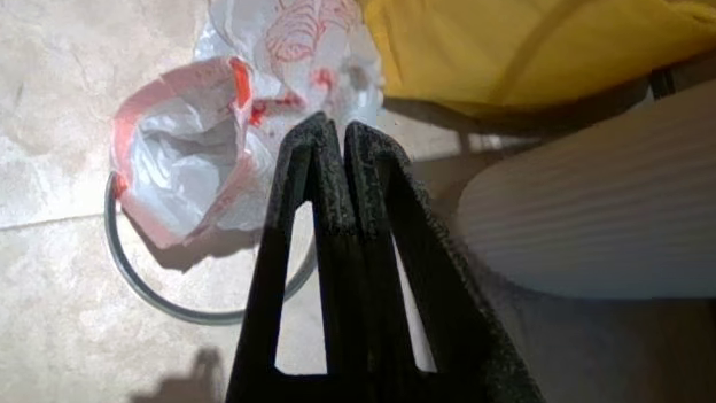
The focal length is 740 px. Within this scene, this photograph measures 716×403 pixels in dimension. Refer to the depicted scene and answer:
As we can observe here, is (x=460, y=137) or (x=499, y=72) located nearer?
(x=499, y=72)

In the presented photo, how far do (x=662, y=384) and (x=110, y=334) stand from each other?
0.68 metres

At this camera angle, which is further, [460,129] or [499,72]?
[460,129]

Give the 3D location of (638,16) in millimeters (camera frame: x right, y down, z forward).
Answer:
(229, -152, 622)

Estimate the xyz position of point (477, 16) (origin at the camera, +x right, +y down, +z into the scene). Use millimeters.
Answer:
(111, -174, 702)

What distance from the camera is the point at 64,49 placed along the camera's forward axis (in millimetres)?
814

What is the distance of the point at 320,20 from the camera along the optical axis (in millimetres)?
684

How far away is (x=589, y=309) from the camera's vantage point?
0.96 m

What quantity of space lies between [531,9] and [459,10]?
0.09 metres

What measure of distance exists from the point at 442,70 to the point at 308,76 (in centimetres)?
23.0

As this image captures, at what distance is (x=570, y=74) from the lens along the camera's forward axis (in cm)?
72.2

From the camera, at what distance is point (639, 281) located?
0.64 m

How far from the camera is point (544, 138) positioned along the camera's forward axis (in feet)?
3.22

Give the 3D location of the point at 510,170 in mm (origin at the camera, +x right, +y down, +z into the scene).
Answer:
(149, -31, 751)

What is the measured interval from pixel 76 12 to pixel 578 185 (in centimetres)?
58.4

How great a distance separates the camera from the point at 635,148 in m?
0.54

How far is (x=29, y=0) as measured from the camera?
0.81 m

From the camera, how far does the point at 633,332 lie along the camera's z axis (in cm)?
97.4

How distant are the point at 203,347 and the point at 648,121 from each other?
51.6 centimetres

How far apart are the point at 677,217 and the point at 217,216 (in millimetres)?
337
